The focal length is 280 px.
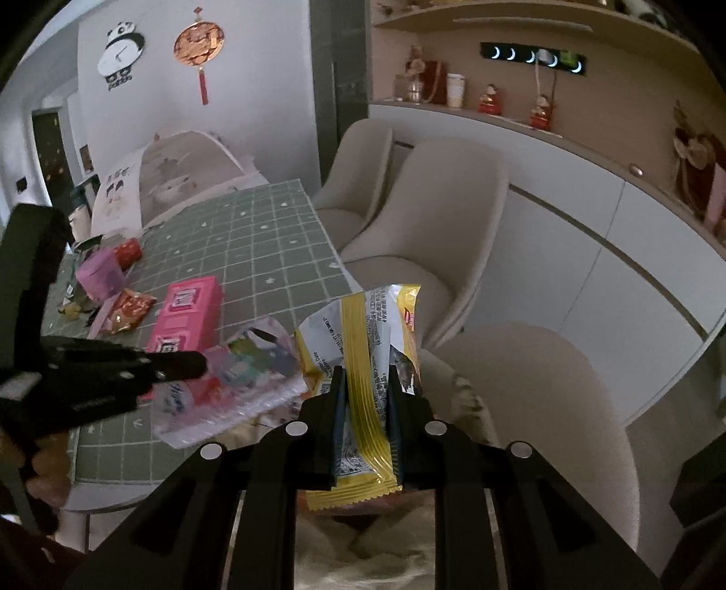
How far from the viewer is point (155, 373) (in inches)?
4.98

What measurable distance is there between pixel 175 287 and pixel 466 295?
674 millimetres

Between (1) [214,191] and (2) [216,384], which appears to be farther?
(1) [214,191]

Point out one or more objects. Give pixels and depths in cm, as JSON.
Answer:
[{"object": "yellow chip bag", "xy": [363, 345], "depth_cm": 11.8}]

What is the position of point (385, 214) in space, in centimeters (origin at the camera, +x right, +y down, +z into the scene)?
(7.6, -31.4, 93.7)

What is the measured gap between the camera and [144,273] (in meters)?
0.432

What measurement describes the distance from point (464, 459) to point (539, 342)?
0.173m

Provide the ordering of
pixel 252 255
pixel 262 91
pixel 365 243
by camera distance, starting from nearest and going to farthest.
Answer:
pixel 252 255 → pixel 365 243 → pixel 262 91

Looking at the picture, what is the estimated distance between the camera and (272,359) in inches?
6.62

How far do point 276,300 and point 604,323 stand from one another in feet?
2.733

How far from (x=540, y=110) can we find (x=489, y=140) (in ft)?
0.905

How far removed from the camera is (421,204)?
0.828m

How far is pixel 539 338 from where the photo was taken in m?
0.193

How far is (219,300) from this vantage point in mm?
357

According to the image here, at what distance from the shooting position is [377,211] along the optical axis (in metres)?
1.030

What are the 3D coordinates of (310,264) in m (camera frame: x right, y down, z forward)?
(-0.082, -0.062, 0.422)

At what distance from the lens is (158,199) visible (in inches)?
25.57

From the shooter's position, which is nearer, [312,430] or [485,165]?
[312,430]
